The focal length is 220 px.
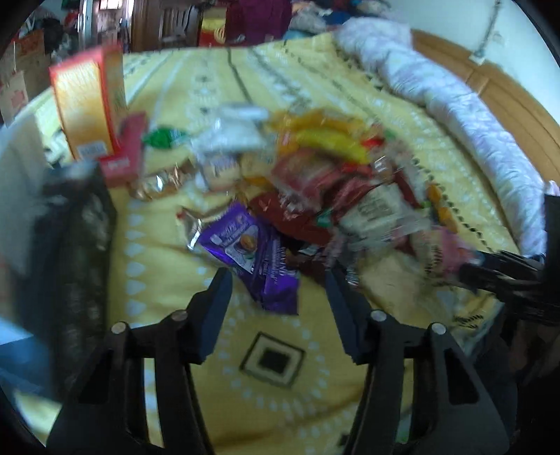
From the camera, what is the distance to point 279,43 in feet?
3.109

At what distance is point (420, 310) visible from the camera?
16.6cm

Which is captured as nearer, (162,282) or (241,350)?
(241,350)

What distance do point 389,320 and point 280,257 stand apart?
0.366 ft

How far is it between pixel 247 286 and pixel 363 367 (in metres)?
0.114

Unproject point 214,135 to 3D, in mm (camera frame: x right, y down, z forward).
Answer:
(-77, -109, 245)

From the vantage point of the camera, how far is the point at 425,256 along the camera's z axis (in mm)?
205

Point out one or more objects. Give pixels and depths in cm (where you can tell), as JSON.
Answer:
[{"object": "yellow bedspread", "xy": [168, 308]}, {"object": "black box", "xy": [81, 238]}, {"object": "flat red box", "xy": [130, 147], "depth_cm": 22.4}, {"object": "lilac quilt", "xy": [455, 88]}, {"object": "upright orange box", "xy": [84, 105]}, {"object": "purple packet", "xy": [245, 245], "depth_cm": 17.5}]

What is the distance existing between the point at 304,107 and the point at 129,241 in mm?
427

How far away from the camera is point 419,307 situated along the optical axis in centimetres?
16.9

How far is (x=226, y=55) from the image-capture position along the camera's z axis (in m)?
0.682

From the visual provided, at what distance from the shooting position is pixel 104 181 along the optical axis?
145 millimetres

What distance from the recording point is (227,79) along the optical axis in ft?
1.520

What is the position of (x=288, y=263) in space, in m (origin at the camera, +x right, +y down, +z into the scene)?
(0.010, 0.033, 0.171)

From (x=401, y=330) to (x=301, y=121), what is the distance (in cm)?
31.7

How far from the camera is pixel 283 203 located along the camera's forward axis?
0.195 meters

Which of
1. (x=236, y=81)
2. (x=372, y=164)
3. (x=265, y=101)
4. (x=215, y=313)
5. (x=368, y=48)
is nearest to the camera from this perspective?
(x=215, y=313)

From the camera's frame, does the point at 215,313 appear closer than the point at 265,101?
Yes
